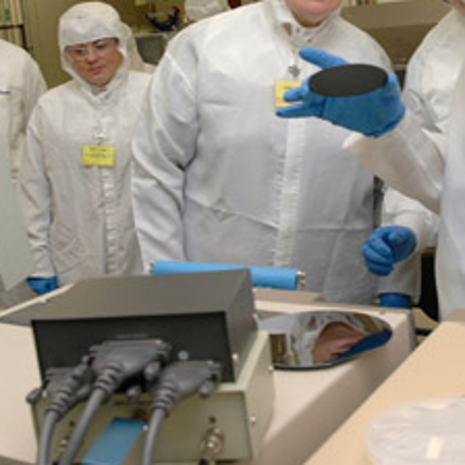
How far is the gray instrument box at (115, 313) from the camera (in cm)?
52.1
